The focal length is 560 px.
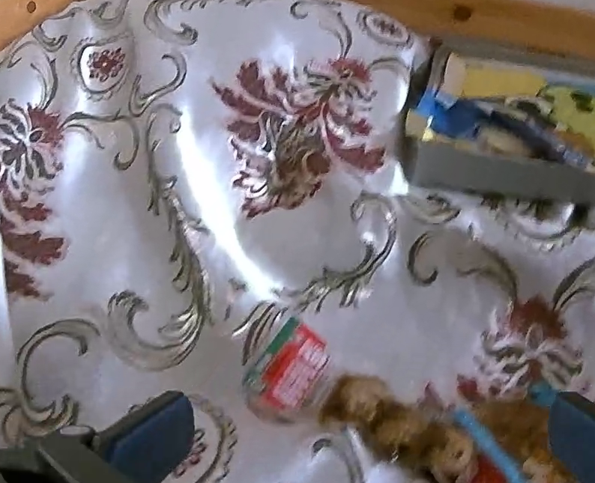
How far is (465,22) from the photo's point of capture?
0.58m

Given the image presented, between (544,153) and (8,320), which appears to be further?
(544,153)

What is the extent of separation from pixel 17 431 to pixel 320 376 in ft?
0.53

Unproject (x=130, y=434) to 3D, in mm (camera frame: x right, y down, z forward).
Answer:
(-34, 38, 103)

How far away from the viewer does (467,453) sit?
0.26 metres

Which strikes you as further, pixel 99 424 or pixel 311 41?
pixel 311 41

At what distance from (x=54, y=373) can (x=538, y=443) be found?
0.825 feet

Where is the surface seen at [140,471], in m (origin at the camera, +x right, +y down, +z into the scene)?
(-0.034, 0.047, 0.105)

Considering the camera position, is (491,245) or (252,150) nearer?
(491,245)

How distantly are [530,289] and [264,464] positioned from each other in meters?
0.19

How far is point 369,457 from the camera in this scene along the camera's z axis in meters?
0.26

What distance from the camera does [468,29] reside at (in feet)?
1.91

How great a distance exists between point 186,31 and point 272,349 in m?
0.29

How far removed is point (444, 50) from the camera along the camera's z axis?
0.58 meters

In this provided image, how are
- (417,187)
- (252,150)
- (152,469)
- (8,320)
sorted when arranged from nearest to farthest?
(152,469) → (8,320) → (252,150) → (417,187)

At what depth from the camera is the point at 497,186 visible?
0.41 meters

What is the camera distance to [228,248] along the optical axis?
348 mm

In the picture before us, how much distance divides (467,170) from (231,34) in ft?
0.76

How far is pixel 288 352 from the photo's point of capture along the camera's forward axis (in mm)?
296

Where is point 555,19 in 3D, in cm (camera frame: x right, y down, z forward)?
(28.7, -25.9, 55.2)

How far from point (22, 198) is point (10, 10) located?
0.29m

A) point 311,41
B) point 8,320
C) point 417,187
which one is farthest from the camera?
point 311,41

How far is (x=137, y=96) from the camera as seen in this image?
1.287ft
